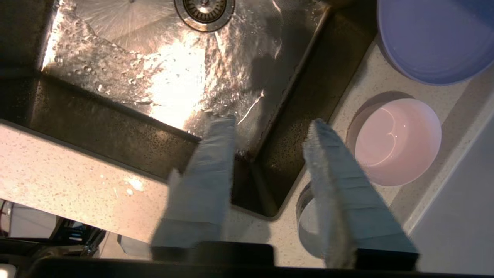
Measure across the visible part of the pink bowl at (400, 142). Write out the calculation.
Actual span ~ 11.1 cm
Edges: (377, 108), (421, 174)
Span in the image = sqrt((421 - 377)**2 + (174 - 108)**2) = 79 px
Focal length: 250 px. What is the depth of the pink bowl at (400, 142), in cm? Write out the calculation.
Depth = focal length * actual span / span in the image = 250 * 11.1 / 79 = 35.1 cm
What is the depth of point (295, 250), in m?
0.404
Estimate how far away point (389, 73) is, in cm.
34.1
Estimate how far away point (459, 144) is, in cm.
34.0
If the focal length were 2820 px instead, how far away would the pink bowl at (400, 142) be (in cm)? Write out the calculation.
Depth = focal length * actual span / span in the image = 2820 * 11.1 / 79 = 396.2 cm
